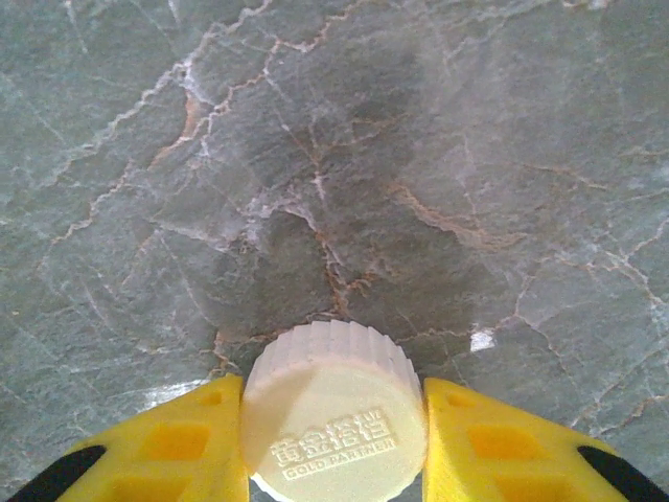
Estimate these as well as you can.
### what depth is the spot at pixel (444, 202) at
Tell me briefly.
Looking through the camera, the spot at pixel (444, 202) is about 84 mm away.

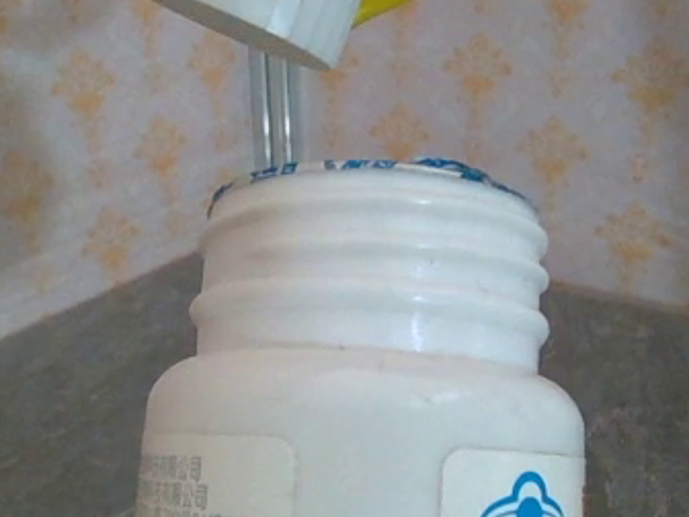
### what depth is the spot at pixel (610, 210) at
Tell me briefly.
Looking through the camera, the spot at pixel (610, 210) is about 653 mm away.

